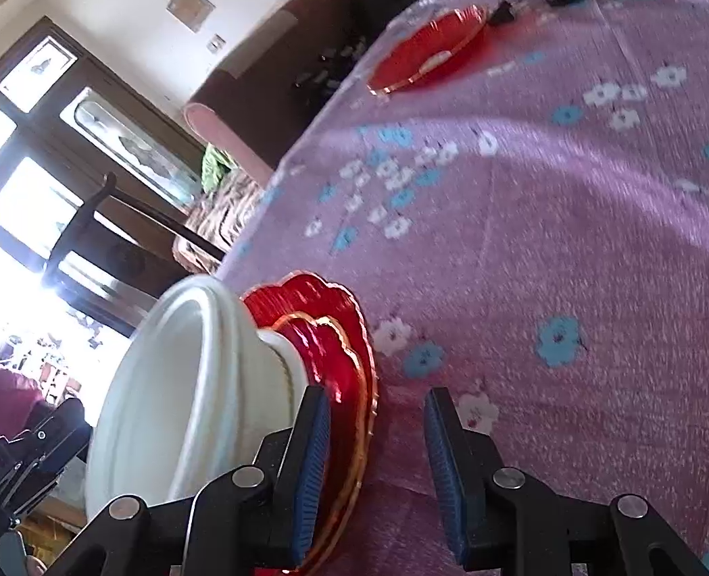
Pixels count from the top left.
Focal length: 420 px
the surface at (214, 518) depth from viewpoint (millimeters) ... 65
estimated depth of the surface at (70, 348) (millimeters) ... 2975
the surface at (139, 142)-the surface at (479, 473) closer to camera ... surface at (479, 473)
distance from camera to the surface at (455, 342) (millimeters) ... 198
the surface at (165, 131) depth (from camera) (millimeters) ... 3045
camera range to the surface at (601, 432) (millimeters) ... 125
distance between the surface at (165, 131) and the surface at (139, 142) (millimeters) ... 249
